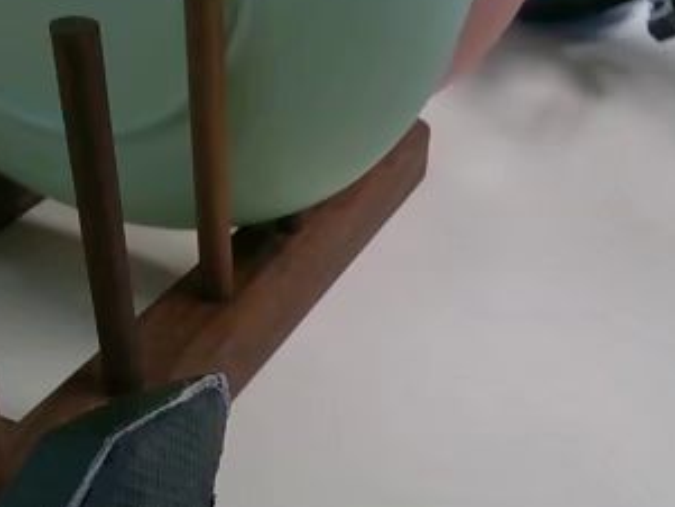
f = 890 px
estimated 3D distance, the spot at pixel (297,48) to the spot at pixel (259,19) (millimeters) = 9
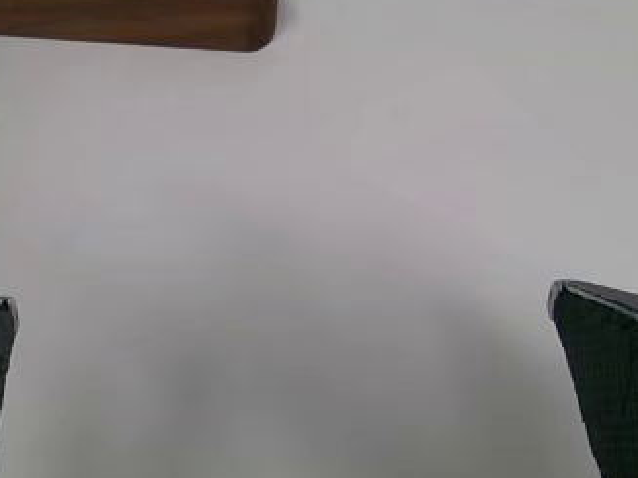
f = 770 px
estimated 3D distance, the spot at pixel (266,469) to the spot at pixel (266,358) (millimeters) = 24
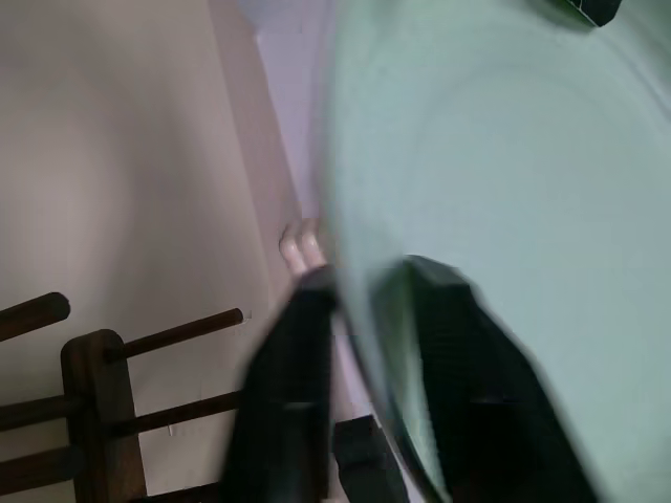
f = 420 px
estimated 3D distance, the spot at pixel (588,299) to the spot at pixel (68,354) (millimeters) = 225
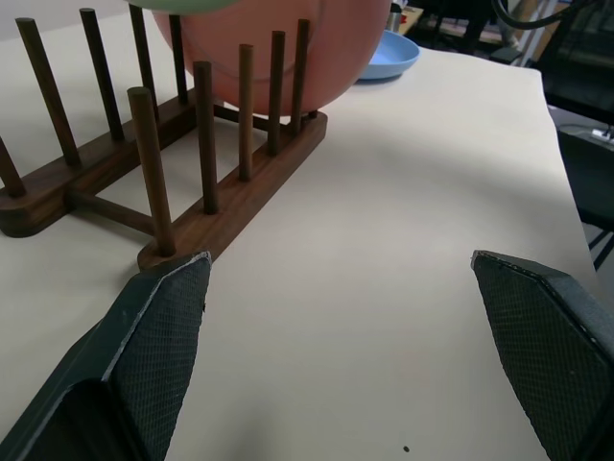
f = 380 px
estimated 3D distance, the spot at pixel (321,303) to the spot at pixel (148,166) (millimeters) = 99
